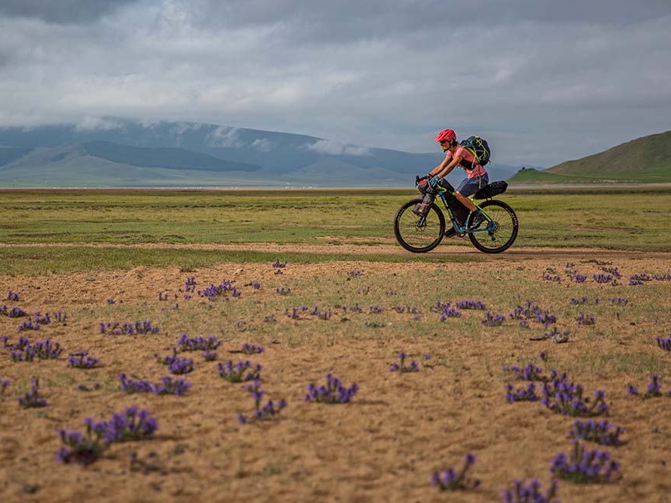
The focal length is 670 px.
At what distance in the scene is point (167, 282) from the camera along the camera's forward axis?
51.8 feet

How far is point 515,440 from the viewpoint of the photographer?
20.7 ft

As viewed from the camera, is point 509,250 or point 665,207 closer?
point 509,250

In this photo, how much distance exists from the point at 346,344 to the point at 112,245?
1707 cm

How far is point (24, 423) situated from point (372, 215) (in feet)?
169

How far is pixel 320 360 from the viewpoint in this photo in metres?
8.88

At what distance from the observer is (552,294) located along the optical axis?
14512 millimetres

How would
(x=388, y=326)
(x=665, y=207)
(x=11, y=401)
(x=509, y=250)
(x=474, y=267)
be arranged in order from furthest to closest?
(x=665, y=207) > (x=509, y=250) > (x=474, y=267) > (x=388, y=326) > (x=11, y=401)

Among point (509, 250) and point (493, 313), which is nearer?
point (493, 313)

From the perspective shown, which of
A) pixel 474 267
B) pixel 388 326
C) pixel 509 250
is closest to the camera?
pixel 388 326

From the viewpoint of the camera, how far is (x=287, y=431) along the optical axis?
630 cm

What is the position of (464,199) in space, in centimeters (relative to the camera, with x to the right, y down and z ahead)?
(385, -157, 2043)

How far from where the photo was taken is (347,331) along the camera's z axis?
10.6 metres

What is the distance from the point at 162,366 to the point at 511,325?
5.95m

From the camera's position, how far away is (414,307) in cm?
1271

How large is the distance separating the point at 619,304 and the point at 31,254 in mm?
16367

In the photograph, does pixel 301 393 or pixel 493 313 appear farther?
pixel 493 313

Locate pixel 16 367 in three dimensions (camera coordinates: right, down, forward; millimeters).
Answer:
(-4108, 1490, 8374)

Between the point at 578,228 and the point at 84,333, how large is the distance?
107ft

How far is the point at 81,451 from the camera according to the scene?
561 cm

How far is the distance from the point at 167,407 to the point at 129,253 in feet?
47.9

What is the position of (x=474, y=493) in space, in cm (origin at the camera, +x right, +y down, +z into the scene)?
(105, 184, 516)

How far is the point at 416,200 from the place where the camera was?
70.4 feet
